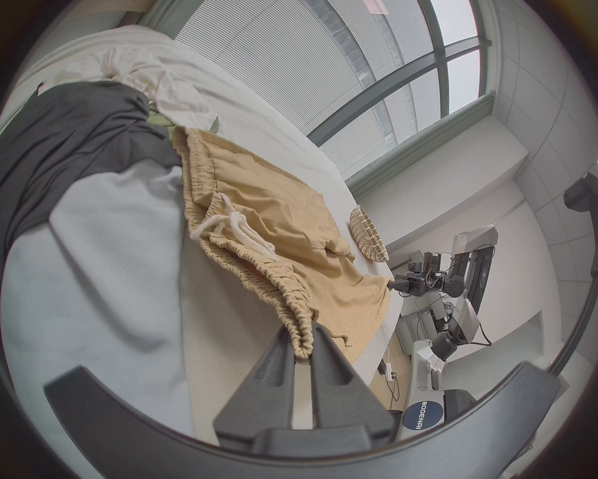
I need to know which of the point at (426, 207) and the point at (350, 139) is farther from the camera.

The point at (426, 207).

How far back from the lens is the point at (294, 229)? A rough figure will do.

Approximately 23 centimetres.

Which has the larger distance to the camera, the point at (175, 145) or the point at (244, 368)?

The point at (175, 145).

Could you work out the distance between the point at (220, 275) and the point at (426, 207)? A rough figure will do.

Approximately 226 centimetres.

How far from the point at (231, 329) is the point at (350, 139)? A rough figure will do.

Approximately 174 centimetres.

